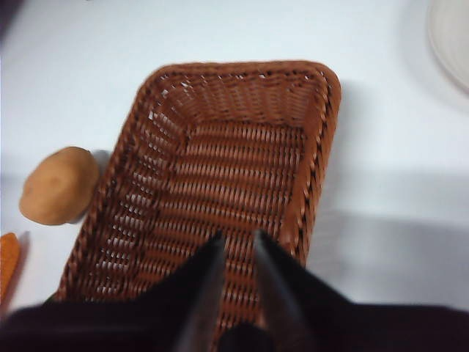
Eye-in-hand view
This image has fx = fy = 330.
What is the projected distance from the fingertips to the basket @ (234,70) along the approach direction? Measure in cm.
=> Around 20.0 cm forward.
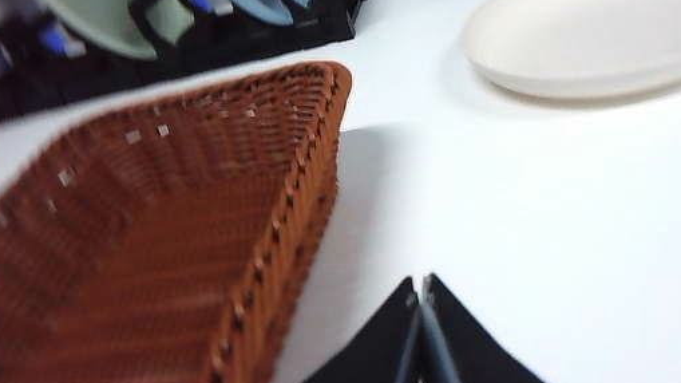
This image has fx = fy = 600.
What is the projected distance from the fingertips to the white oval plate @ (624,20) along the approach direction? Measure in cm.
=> Around 34.3 cm forward.
